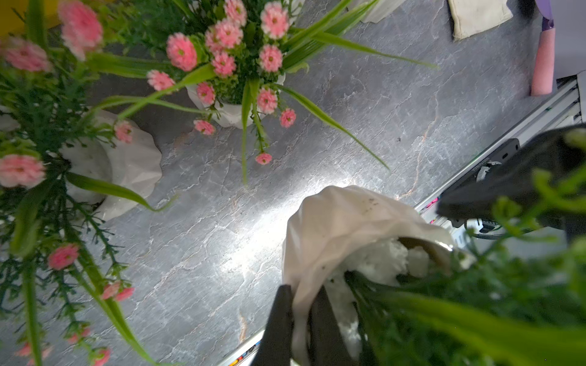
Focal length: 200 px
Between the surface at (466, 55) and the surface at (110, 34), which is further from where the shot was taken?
The surface at (466, 55).
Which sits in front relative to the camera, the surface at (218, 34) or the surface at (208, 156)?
The surface at (218, 34).
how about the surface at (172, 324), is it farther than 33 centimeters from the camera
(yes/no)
No.
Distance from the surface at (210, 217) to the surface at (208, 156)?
6.7 centimeters.
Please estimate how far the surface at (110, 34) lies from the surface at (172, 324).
28.2 centimeters.
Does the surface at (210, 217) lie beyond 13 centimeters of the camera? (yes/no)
Yes.
